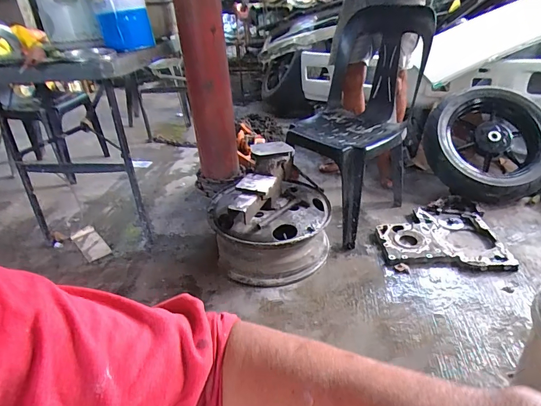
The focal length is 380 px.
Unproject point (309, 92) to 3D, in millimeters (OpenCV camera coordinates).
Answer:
(282, -797, 2707)

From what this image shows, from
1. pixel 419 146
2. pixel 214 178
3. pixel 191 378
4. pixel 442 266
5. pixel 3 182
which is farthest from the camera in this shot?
pixel 3 182

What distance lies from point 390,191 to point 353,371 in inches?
62.86

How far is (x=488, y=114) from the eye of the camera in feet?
6.126

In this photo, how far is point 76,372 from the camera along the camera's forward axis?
22.4cm

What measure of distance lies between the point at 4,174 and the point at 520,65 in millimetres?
3152

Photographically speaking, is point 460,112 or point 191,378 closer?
point 191,378

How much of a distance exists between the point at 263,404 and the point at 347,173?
1.085m

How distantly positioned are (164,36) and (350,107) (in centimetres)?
86.7

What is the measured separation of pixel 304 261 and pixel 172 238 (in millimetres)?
583

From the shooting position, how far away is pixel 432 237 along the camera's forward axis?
142.8 cm

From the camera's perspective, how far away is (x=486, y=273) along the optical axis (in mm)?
1252

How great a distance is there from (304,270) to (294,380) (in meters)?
1.056

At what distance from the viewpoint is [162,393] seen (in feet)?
0.801

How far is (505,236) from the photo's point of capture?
146.4cm

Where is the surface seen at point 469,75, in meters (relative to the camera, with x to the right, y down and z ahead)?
(1.109, -0.712, 2.089)

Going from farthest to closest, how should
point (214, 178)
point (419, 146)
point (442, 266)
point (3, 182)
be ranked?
point (3, 182) → point (419, 146) → point (214, 178) → point (442, 266)

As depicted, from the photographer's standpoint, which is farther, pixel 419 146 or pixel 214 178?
pixel 419 146

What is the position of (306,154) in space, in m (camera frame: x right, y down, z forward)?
(0.202, -0.272, 2.093)

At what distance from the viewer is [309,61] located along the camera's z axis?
8.590 feet

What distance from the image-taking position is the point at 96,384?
8.85 inches

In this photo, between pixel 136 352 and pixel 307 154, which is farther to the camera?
pixel 307 154

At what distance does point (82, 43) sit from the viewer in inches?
56.28
